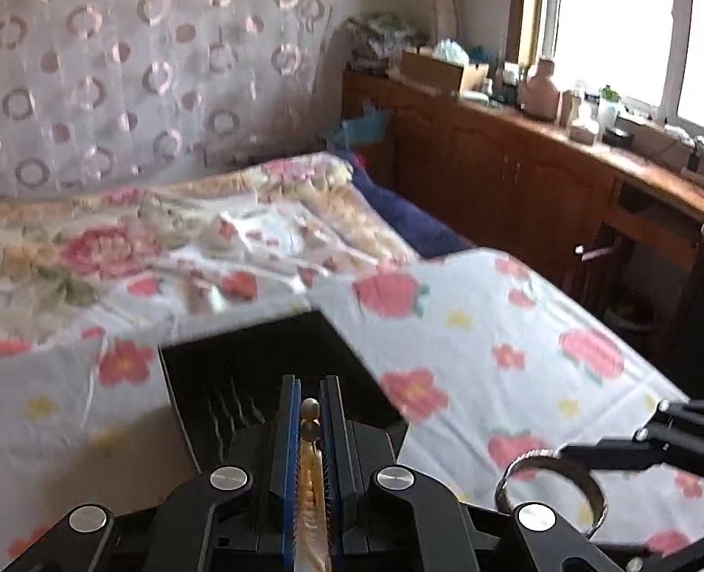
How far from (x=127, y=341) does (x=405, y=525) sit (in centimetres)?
36.8

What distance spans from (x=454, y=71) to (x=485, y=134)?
321 mm

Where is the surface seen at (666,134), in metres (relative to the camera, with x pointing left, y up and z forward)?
(-1.149, 0.529, 1.282)

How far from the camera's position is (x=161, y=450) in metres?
0.286

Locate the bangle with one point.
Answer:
(551,476)

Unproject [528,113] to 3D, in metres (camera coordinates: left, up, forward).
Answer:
(-0.724, 0.684, 1.635)

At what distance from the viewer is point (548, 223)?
57.32 inches

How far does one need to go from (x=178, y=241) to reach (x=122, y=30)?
47.18 inches

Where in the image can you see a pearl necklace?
(312, 483)

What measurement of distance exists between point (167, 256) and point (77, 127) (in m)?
1.168

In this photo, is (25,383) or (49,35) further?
(49,35)

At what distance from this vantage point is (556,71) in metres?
1.484

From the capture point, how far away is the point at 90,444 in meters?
0.278

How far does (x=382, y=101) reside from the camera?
2.003 metres

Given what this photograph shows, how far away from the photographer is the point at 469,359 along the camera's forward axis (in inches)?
15.76

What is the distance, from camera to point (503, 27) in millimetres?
1778

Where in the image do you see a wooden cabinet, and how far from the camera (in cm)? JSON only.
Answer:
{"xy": [570, 174], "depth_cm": 133.2}

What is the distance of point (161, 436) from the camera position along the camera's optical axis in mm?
297

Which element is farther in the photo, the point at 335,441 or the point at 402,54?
the point at 402,54

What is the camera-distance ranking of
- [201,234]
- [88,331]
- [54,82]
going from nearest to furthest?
[88,331]
[201,234]
[54,82]
